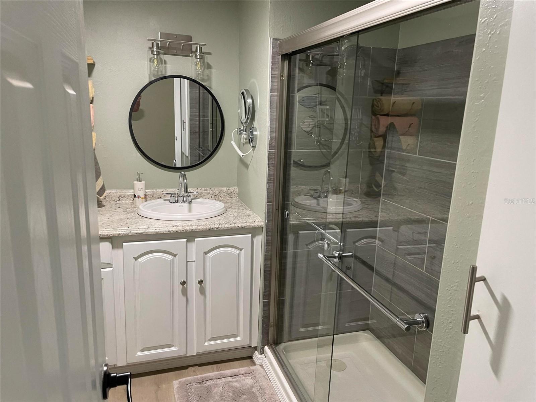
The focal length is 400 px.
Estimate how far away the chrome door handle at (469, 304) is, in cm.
75.3
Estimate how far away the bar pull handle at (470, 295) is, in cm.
75.3
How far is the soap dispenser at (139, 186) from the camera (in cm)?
259.1
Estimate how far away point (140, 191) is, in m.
2.553
